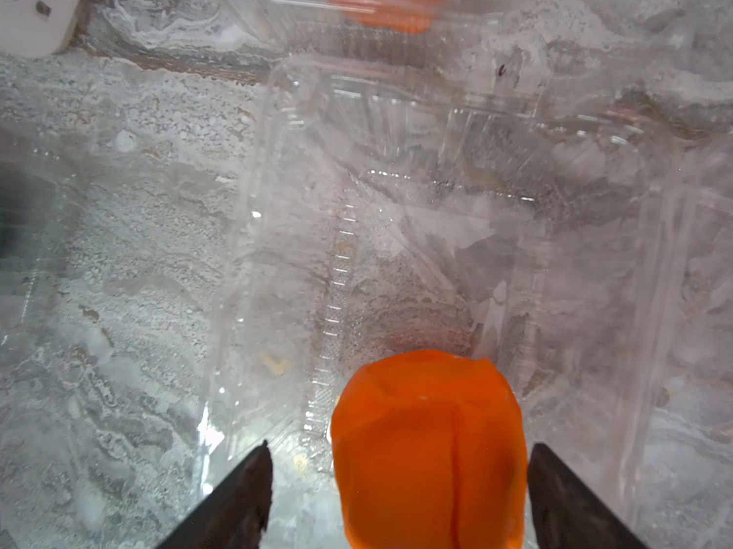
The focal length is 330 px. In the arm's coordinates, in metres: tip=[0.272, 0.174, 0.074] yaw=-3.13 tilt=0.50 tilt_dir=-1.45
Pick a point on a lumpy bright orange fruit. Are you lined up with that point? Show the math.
Lumpy bright orange fruit: pixel (425, 430)
Spot straight below the gripper: (396, 462)
Gap right in the picture ≈ 0.009 m
Gap up in the picture ≈ 0.008 m
Picture right, in the arm's axes = (cos(yaw), sin(yaw)) = (cos(-3.13), sin(-3.13)) = (-1.000, -0.012)
Picture up, in the arm's axes = (-sin(yaw), cos(yaw)) = (0.012, -1.000)
Move = gap right × picture right + gap up × picture up = 0.009 × (-1.000, -0.012) + 0.008 × (0.012, -1.000) = (-0.009, -0.008) m
New position = tip + move = (0.272, 0.174) + (-0.009, -0.008) = (0.263, 0.166) m
Distance to move = √((-0.009)² + (-0.008)²) = 0.012 m
Lined up (within 0.02 m)? 0.012 < 0.02, so yes
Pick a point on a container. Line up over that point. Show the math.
Container: pixel (451, 220)
Spot straight below the gripper: (396, 462)
Gap right in the picture ≈ 0.022 m
Gap up in the picture ≈ 0.079 m
Picture right, in the arm's axes = (cos(yaw), sin(yaw)) = (cos(-3.13), sin(-3.13)) = (-1.000, -0.012)
Picture up, in the arm's axes = (-sin(yaw), cos(yaw)) = (0.012, -1.000)
Move = gap right × picture right + gap up × picture up = 0.022 × (-1.000, -0.012) + 0.079 × (0.012, -1.000) = (-0.021, -0.079) m
New position = tip + move = (0.272, 0.174) + (-0.021, -0.079) = (0.251, 0.095) m
Distance to move = √((-0.021)² + (-0.079)²) = 0.082 m
Lined up before the move (within 0.02 m)? 0.082 ≥ 0.02, so no
